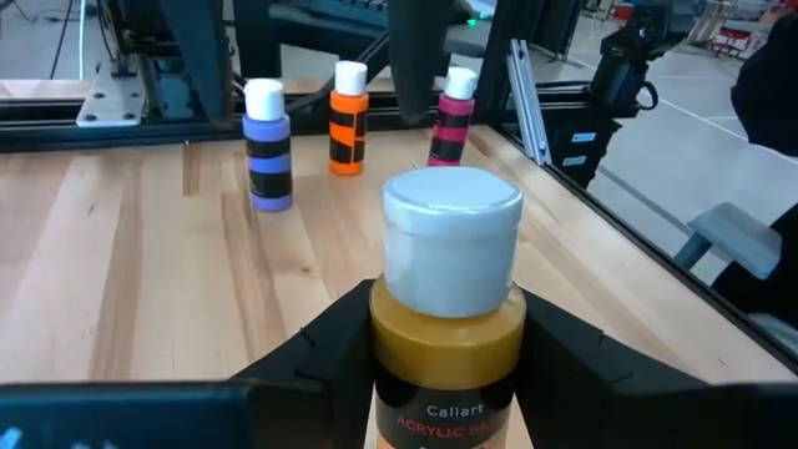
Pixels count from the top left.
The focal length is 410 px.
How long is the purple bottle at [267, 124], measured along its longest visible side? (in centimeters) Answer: 10.2 cm
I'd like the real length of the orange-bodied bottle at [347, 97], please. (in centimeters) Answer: 10.0 cm
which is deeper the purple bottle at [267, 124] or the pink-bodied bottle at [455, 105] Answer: the pink-bodied bottle
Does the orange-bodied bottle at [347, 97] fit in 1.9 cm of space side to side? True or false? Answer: false
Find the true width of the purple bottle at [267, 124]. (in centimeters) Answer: 3.0 cm
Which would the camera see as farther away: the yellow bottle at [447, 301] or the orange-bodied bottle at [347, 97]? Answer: the orange-bodied bottle
